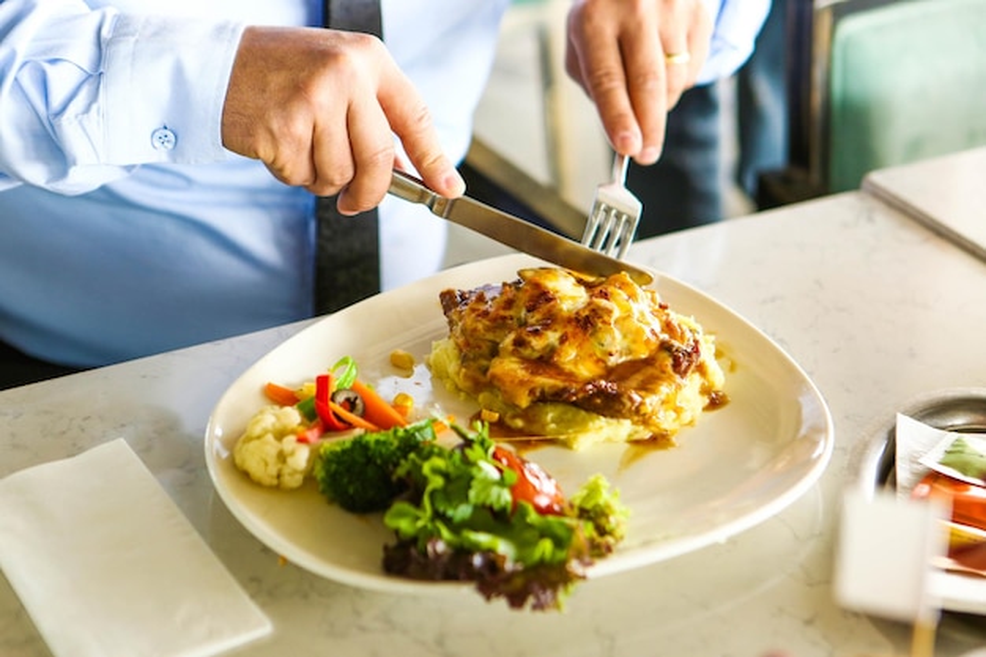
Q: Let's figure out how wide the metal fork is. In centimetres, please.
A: 2.6
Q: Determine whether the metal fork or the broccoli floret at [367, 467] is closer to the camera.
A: broccoli floret
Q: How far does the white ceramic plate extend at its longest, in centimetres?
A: 28.5
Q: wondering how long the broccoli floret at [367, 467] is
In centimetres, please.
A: 5.6
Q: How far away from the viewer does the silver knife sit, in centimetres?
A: 90.2
